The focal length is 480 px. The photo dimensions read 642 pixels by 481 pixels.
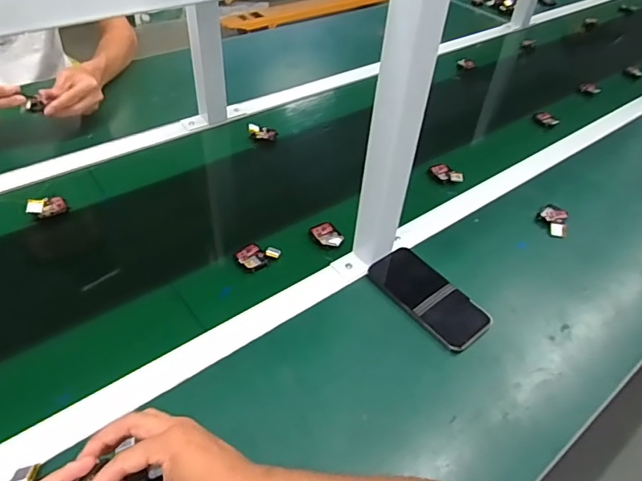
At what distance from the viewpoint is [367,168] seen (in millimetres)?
563

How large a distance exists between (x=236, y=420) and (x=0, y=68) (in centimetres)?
88.0

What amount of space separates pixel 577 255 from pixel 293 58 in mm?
837

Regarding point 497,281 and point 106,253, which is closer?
point 497,281

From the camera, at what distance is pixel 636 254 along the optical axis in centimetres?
65.1

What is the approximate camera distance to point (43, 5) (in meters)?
0.28

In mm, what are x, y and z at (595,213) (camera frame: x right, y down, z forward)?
(412, -40, 720)

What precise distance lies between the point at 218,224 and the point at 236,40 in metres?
0.58

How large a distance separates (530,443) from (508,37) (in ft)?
3.62

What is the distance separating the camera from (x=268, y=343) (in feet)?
1.82

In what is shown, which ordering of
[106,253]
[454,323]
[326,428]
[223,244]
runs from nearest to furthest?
[326,428] < [454,323] < [223,244] < [106,253]

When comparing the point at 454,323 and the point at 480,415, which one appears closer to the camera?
the point at 480,415

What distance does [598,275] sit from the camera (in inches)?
25.60

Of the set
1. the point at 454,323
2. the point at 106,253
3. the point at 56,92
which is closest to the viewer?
the point at 454,323

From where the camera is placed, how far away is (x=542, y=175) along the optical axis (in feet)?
2.55

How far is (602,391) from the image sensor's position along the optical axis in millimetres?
549

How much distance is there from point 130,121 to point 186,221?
0.28 m

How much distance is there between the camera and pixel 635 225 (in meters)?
0.68

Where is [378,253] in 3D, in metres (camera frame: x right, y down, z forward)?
(0.075, 0.017, 0.632)

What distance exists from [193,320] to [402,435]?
270 millimetres

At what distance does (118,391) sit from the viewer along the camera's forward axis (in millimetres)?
660

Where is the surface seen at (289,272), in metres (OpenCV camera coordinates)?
(-0.042, 0.042, 0.650)

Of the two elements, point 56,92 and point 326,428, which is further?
point 56,92
